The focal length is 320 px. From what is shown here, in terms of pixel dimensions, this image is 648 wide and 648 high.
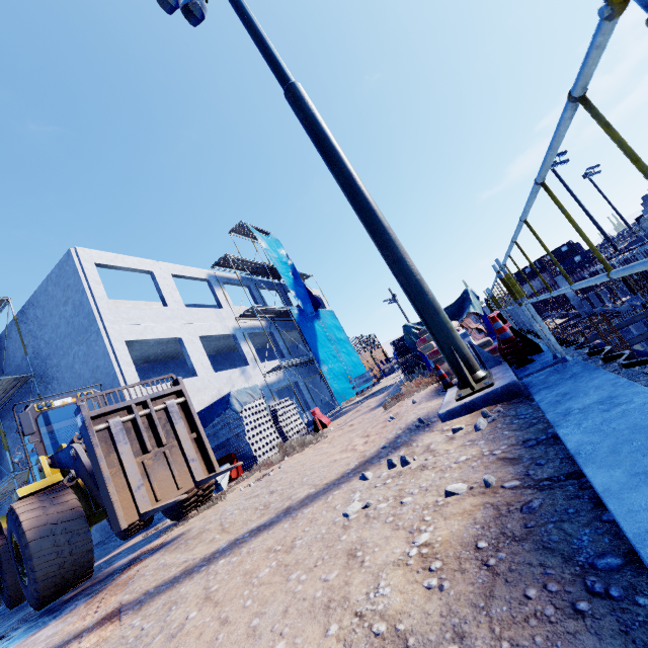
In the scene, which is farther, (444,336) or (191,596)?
(444,336)

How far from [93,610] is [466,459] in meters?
4.84

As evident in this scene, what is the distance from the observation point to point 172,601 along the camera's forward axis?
289cm

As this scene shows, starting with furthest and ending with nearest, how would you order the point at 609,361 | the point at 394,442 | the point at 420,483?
the point at 394,442
the point at 609,361
the point at 420,483

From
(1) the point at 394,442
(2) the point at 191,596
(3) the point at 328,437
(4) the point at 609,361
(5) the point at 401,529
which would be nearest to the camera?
(5) the point at 401,529

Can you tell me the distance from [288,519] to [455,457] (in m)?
1.93

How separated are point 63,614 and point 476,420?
6.47 meters

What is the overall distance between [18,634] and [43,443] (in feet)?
13.7

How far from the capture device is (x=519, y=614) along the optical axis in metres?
1.11

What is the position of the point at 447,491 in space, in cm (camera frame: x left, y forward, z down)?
(-81, 212, 110)

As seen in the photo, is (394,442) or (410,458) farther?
(394,442)

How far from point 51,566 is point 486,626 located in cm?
742

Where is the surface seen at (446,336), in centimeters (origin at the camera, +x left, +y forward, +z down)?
(-167, 444, 17)

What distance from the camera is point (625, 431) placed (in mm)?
1762

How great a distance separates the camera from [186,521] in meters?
7.15

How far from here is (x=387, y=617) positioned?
1.40 m

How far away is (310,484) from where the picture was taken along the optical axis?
4590mm

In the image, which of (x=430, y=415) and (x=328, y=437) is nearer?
(x=430, y=415)

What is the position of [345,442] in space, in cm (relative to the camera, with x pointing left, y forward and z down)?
(-48, 720, 264)

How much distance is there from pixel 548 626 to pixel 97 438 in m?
6.56

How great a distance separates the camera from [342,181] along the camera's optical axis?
16.6 ft

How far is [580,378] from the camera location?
9.68ft

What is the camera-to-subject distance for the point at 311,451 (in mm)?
8953
